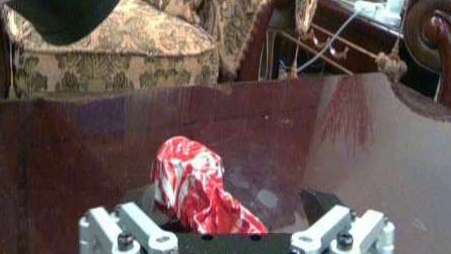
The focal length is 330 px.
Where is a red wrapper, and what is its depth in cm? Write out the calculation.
Position in the image: (195, 189)
Opposite edges: (170, 216), (224, 181)
Size in the image = √((224 - 170)² + (216 - 181)²) = 64 px
Real size ≈ 4.5 cm
Distance = focal length × real size / size in the image = 330 × 4.5 / 64 = 23.2 cm
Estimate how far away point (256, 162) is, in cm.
35.9
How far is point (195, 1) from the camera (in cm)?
105.7
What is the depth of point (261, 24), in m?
0.984
